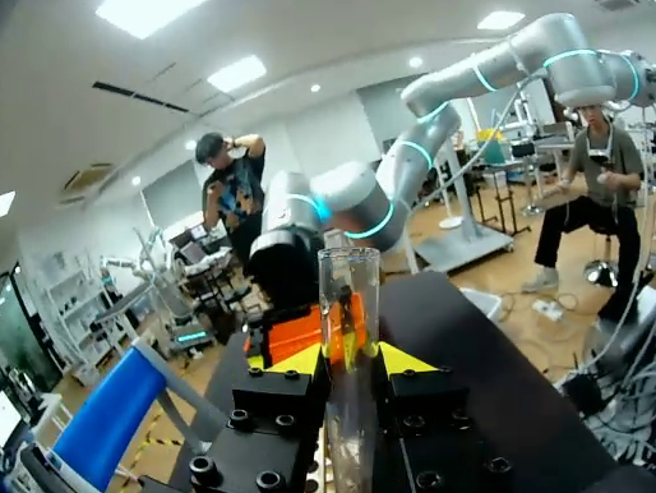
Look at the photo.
The actual distance between the surface at 199,348 and the surface at 220,231 is close to 3.23 meters.
The depth of the surface at 199,348 is 2.48 meters.
Of the surface at 220,231 and the surface at 319,41, the lower depth value goes to the surface at 319,41.
